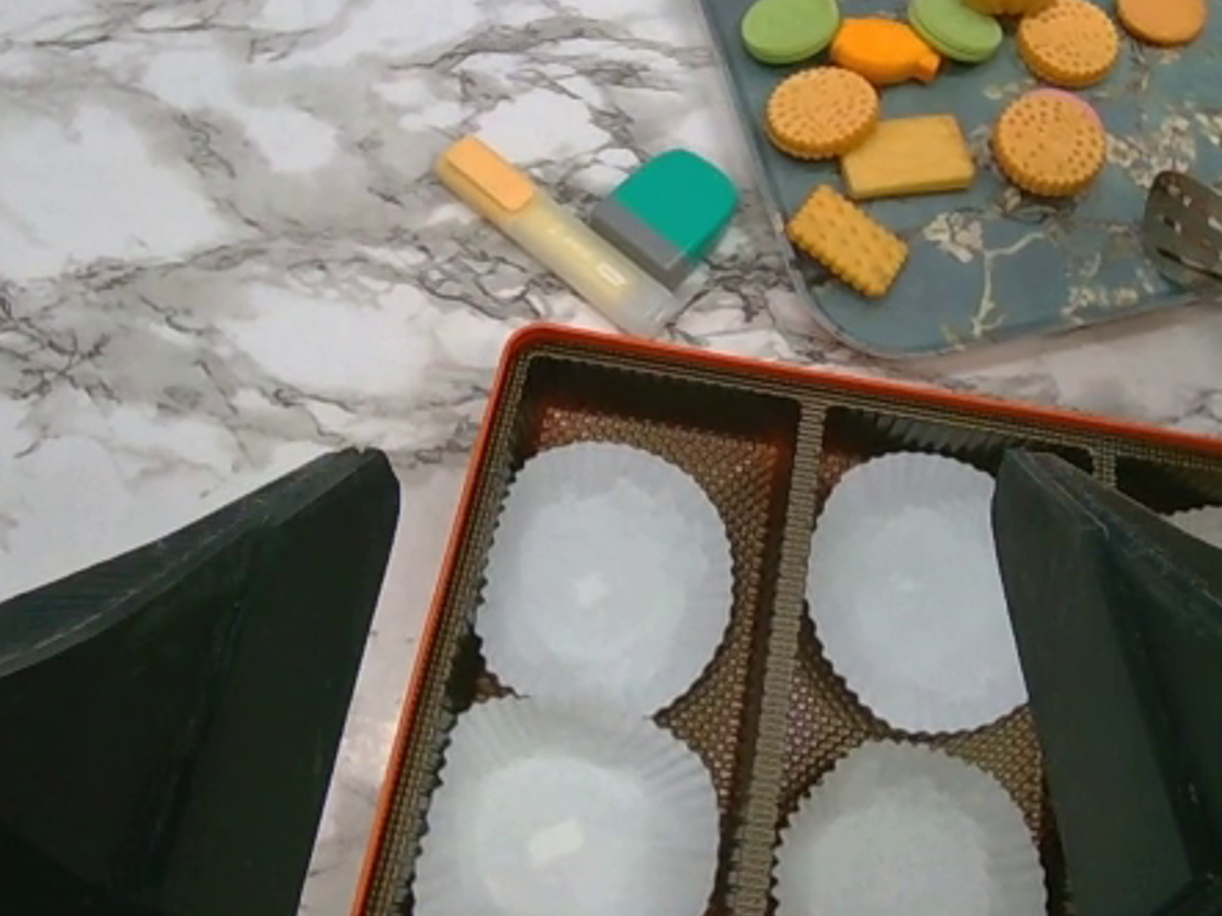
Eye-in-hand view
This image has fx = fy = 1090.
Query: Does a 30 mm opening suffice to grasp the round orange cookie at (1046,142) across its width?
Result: No
